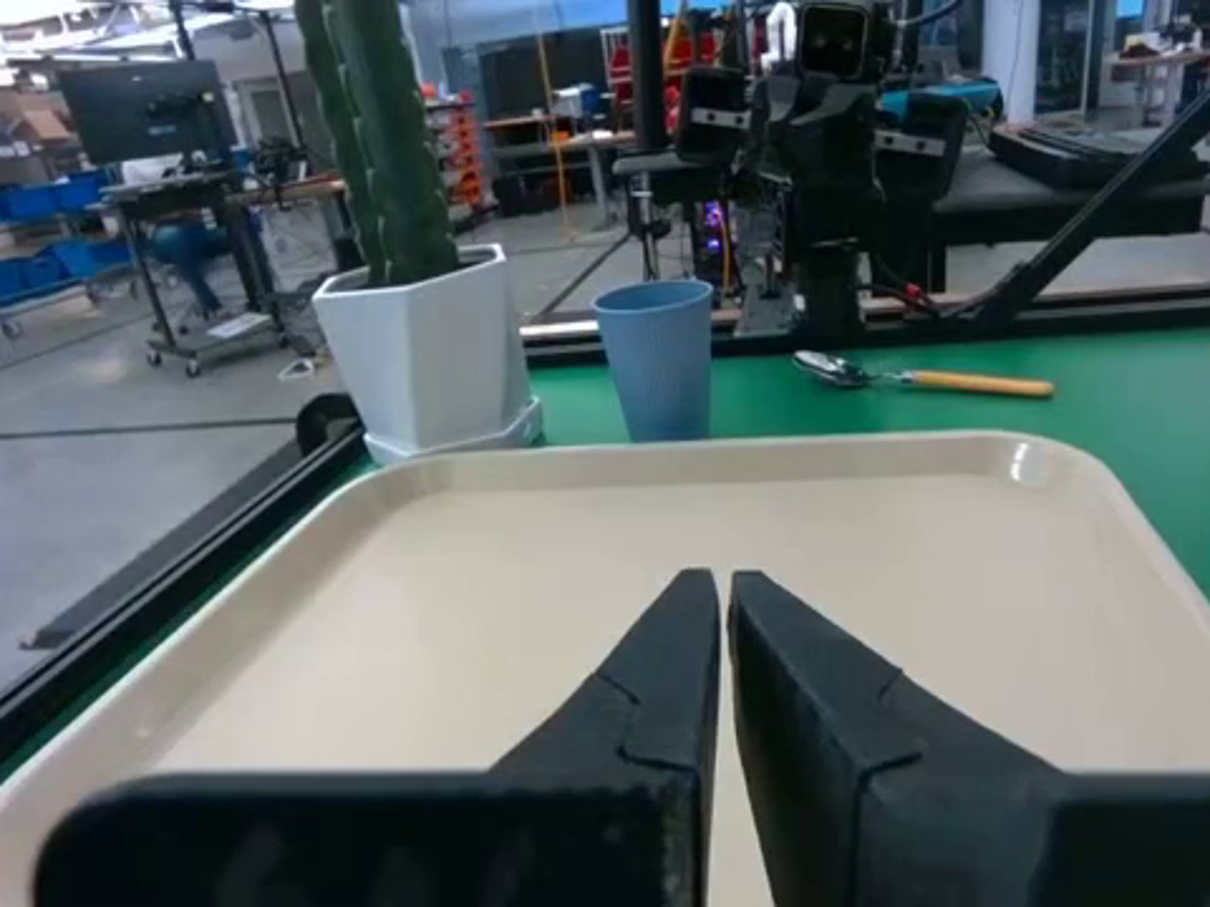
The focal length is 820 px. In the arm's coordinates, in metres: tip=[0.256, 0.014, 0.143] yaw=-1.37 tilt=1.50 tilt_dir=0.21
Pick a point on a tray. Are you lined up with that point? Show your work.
Tray: at (419, 621)
Going straight down, the gripper lands: below the image
Gap right in the image ≈ -0.176 m
Gap up in the image ≈ 0.322 m
Image right, in the arm's axes = (cos(yaw), sin(yaw)) = (cos(-1.37), sin(-1.37)) = (0.199, -0.980)
Image up, in the arm's axes = (-sin(yaw), cos(yaw)) = (0.980, 0.199)
Move = gap right * image right + gap up * image up = -0.176 * (0.199, -0.980) + 0.322 * (0.980, 0.199) = (0.281, 0.237) m
New position = tip + move = (0.256, 0.014) + (0.281, 0.237) = (0.537, 0.251) m
Distance to move = sqrt(0.281^2 + 0.237^2) = 0.368 m
Lined up (within 0.02 m)? 0.368 >= 0.02, so no
